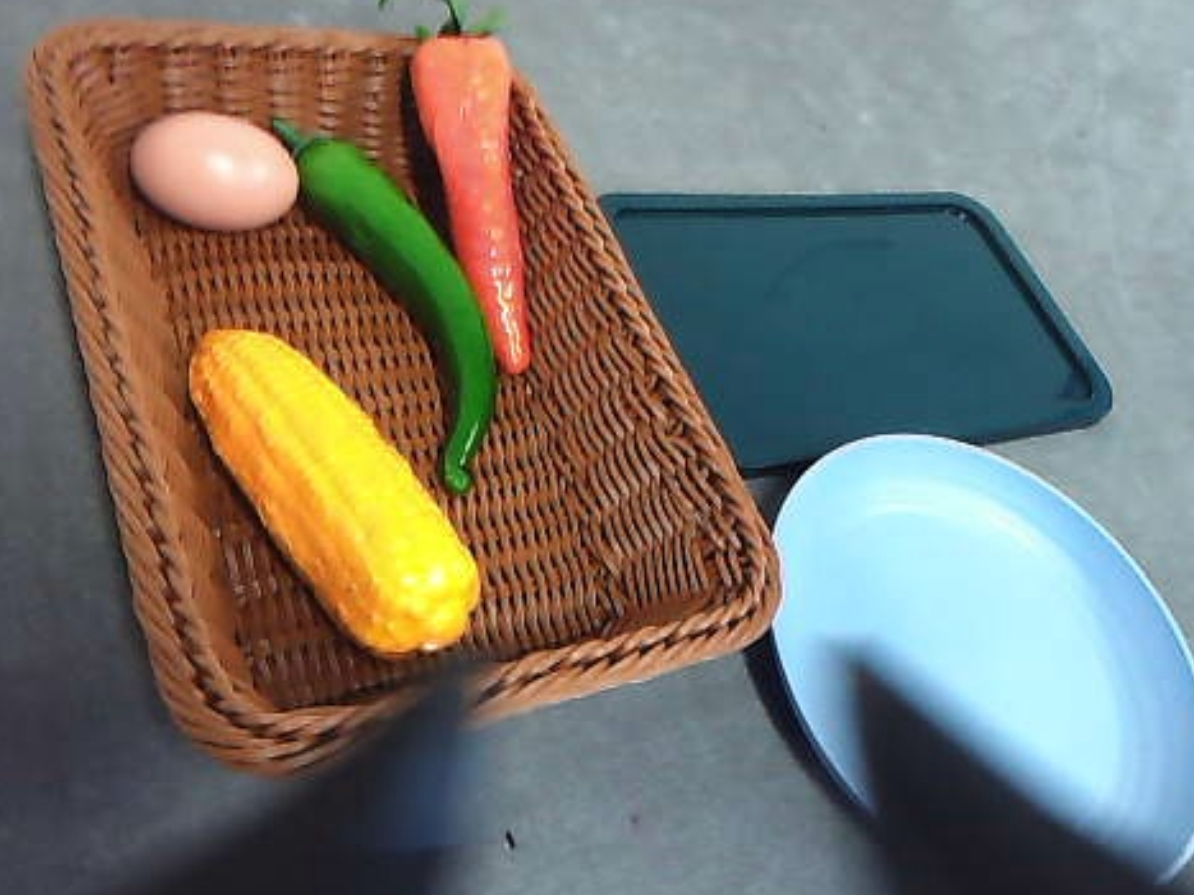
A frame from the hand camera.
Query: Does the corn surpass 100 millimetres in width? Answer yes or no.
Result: no
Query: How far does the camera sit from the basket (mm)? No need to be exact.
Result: 417 millimetres
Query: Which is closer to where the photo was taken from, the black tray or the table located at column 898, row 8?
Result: the black tray
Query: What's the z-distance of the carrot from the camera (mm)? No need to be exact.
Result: 468 millimetres
